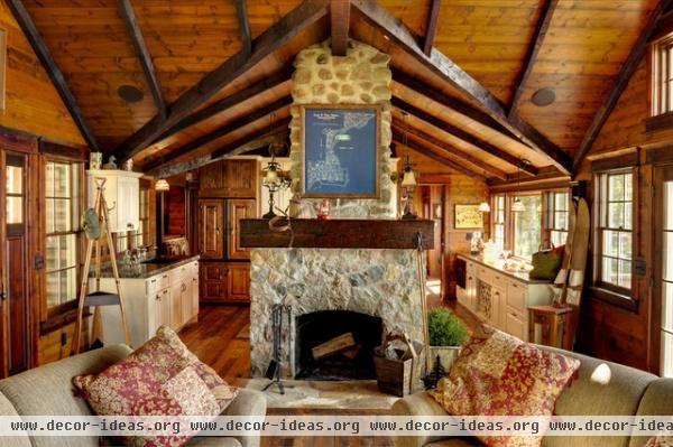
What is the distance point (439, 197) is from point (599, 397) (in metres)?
7.72

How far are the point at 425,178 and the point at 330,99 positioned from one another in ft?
14.8

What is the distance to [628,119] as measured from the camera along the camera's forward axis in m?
4.35

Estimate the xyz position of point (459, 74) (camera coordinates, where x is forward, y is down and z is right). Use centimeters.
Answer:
(445, -140, 115)

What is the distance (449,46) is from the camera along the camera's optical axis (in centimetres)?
436

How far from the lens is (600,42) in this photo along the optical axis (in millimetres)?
4109

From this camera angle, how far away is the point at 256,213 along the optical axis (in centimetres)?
855

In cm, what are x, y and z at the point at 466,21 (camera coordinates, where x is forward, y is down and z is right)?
(411, -175, 112)

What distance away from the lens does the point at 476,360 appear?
2643mm

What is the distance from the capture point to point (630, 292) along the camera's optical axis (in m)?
4.40

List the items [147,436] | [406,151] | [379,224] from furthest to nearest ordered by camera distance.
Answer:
[406,151]
[379,224]
[147,436]

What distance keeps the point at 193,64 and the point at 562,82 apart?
354 centimetres

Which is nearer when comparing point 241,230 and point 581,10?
point 581,10

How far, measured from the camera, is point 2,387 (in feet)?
6.72

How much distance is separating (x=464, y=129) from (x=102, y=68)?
4.67m

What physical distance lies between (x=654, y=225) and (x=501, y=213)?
4648 mm

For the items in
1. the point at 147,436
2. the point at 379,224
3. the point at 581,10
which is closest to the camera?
the point at 147,436

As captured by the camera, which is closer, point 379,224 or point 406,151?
point 379,224

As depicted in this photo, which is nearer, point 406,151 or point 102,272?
point 102,272

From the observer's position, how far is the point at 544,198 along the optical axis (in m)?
6.88

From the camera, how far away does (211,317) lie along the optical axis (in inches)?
303

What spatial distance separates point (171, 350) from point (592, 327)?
14.5 ft

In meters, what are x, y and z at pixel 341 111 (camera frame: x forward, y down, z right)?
(4.94, -1.17, 0.05)
